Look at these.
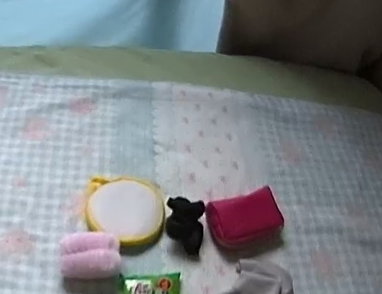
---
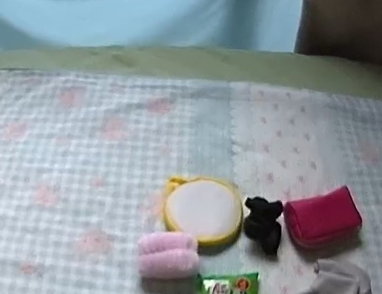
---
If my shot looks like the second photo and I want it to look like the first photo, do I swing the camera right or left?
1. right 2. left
1. right
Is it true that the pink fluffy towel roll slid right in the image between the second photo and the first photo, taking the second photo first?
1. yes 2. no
2. no
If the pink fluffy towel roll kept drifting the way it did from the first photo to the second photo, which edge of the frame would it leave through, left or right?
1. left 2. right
2. right
